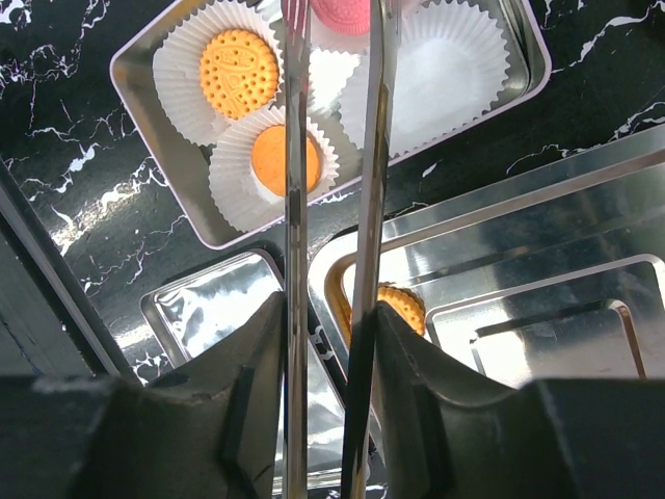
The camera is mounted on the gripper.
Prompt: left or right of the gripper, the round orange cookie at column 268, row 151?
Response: Confirmed: left.

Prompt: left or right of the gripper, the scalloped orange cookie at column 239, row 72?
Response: Confirmed: left.

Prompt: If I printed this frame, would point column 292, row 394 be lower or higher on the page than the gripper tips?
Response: Point column 292, row 394 is lower in the frame.

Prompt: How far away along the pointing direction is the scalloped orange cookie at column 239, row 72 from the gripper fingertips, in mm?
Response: Estimated 144 mm.

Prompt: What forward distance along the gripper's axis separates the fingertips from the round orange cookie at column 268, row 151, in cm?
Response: About 12.0 cm along the axis.

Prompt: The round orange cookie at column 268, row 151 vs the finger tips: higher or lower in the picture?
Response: In the picture, the round orange cookie at column 268, row 151 appears higher than the finger tips.

